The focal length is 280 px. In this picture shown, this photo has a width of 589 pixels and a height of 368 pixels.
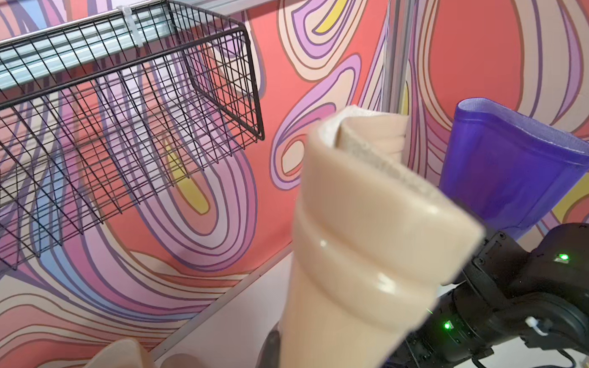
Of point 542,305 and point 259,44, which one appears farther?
point 259,44

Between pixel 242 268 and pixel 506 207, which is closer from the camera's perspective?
pixel 506 207

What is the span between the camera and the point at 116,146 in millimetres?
351

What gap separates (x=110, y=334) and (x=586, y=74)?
784mm

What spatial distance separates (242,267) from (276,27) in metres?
0.419

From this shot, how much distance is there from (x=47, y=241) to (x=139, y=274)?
5.29 inches

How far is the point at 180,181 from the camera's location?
42.6 centimetres

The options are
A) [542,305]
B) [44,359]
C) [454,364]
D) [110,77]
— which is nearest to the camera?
[542,305]

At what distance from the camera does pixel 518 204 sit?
0.394 meters

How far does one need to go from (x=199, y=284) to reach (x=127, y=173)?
0.249 m

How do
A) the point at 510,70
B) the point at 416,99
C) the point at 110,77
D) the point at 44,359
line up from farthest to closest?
1. the point at 416,99
2. the point at 510,70
3. the point at 44,359
4. the point at 110,77

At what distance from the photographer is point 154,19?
11.17 inches

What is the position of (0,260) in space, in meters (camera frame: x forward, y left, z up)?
(0.316, 0.345, -0.084)

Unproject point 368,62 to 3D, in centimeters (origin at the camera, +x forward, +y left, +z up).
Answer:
(57.3, -14.6, 22.5)

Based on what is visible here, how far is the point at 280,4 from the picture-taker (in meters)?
0.413

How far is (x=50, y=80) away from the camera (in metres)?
0.256

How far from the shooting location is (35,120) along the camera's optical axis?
290 mm

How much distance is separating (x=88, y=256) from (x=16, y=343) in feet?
0.454

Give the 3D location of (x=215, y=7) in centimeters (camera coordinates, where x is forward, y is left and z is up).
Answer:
(32.3, 9.1, 18.8)

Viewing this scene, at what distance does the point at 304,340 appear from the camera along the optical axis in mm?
70

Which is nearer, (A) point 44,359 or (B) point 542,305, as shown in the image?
(B) point 542,305

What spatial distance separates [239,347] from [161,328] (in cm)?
15.4

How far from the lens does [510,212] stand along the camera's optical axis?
0.405m
